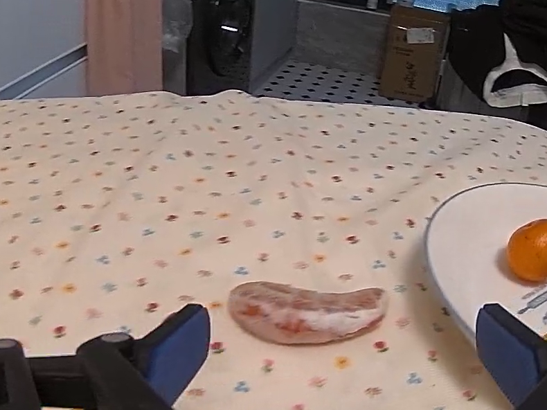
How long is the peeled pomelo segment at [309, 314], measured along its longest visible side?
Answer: around 8.4 cm
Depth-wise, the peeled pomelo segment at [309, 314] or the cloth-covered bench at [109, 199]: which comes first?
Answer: the peeled pomelo segment
